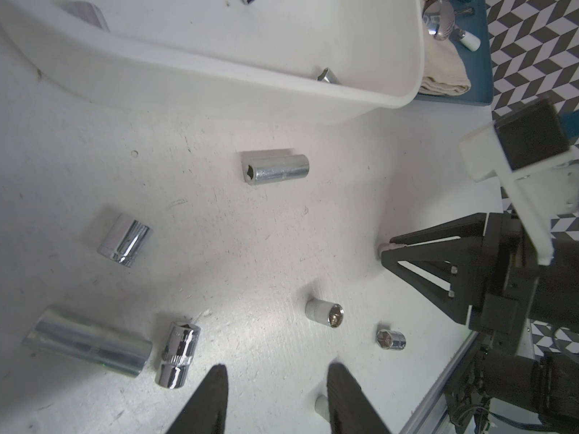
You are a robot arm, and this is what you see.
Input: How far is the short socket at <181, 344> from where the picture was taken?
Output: 5.0 inches
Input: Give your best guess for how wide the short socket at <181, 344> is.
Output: 0.6 inches
